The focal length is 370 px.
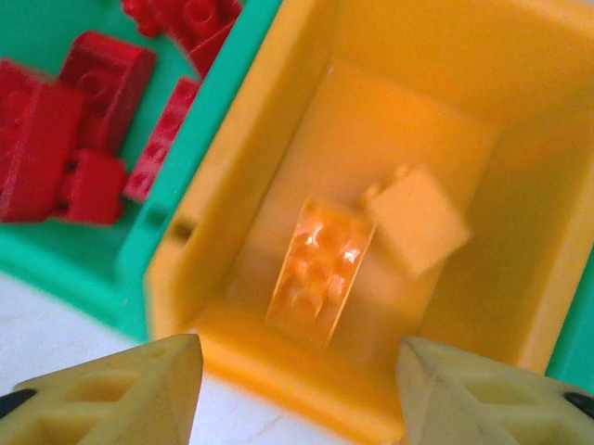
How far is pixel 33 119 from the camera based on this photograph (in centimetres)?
14.5

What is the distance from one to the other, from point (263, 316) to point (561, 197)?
0.127m

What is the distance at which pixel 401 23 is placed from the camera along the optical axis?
0.147 meters

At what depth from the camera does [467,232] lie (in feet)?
0.503

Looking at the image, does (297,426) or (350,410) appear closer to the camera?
(350,410)

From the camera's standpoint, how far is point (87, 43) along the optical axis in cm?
17.5

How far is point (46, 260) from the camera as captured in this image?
147 mm

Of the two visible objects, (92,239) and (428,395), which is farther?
(92,239)

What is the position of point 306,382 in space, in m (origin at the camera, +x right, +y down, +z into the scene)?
(0.004, 0.062, 0.140)

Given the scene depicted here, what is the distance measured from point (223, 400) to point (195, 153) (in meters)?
0.132

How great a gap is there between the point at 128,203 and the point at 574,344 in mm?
190

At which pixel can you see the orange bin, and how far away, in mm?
(269, 120), 129 mm

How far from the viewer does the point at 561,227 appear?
4.51 inches

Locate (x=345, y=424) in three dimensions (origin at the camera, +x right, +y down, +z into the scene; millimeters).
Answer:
(20, 79, 142)

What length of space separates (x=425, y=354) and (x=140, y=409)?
0.057m

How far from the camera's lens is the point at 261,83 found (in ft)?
0.380

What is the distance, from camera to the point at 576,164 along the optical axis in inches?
4.74

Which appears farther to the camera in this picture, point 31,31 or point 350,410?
point 31,31

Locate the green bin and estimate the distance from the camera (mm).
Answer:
(83, 264), 151 mm
